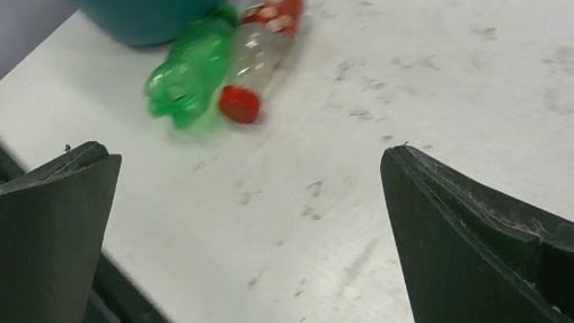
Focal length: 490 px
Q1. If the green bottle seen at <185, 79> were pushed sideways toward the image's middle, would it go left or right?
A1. right

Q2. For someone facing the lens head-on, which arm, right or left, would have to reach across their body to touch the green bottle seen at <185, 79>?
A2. left

